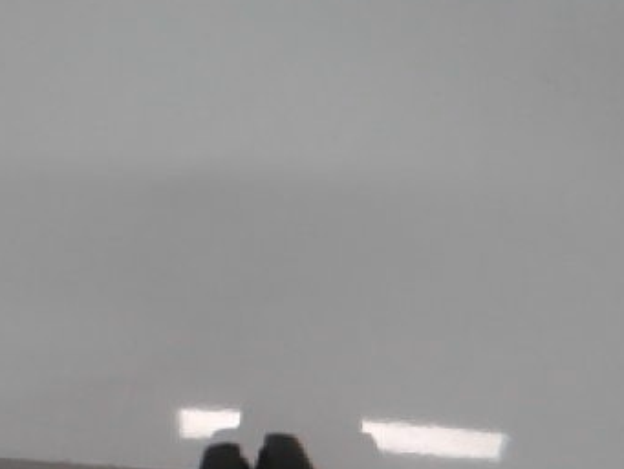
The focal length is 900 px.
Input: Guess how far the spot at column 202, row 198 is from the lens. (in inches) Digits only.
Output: 9.1
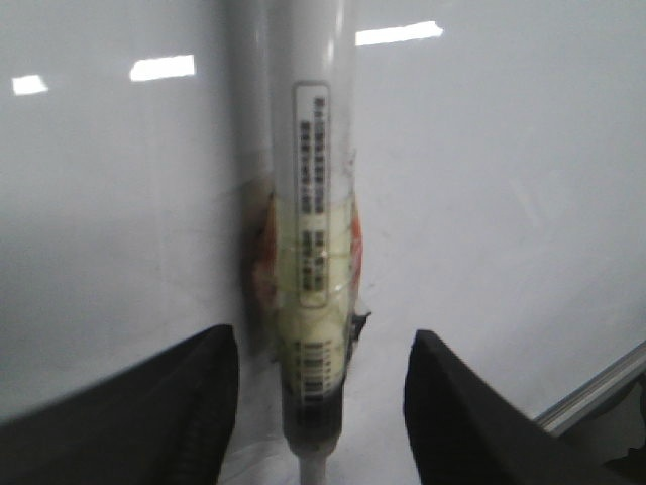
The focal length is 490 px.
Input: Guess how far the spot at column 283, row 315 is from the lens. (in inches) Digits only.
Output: 3.9
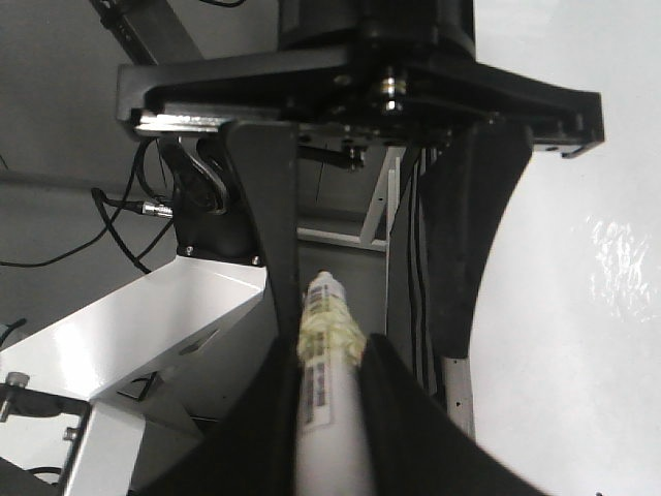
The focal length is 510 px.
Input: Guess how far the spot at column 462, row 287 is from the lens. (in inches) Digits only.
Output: 6.5
